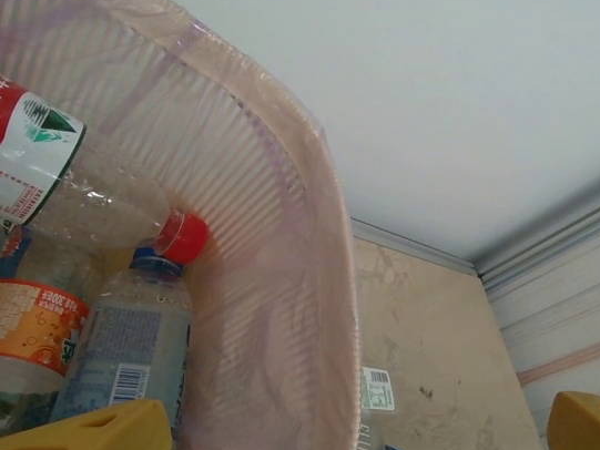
Discarding the one that sits lower in the picture, which of the red cap near column 183, row 236 or the blue-capped bottle near column 131, row 357 is kept? The red cap
To slide the blue-capped bottle near column 131, row 357 toward the centre of the photo, which side of it should I push, right or left? Left
